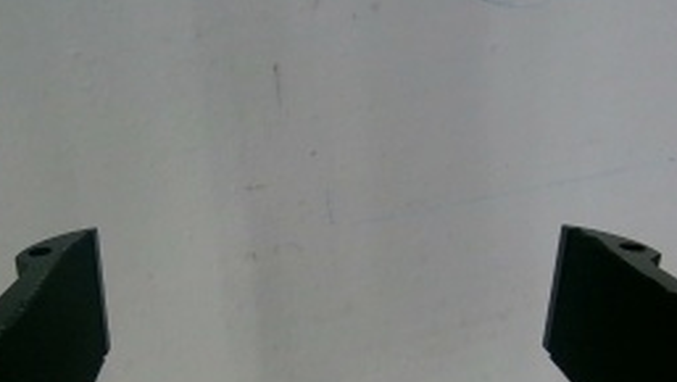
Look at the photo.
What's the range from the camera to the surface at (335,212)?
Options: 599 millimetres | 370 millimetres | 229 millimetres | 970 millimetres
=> 229 millimetres
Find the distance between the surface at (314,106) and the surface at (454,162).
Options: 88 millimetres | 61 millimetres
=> 61 millimetres
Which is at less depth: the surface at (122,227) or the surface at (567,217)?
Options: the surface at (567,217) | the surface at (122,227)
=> the surface at (122,227)
